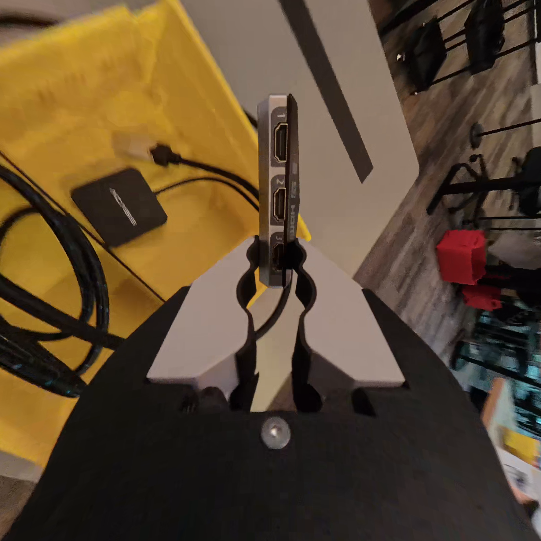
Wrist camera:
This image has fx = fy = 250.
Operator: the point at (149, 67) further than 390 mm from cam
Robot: no
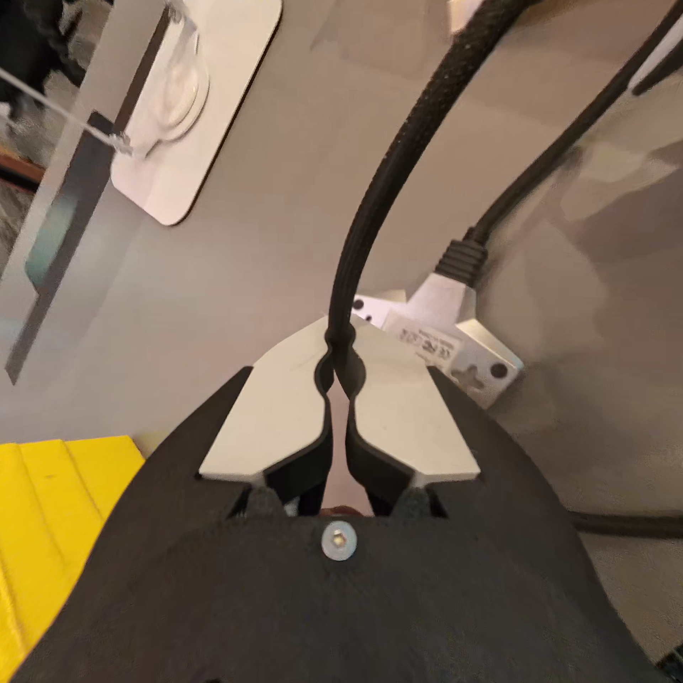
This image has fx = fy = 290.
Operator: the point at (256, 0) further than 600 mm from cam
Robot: no
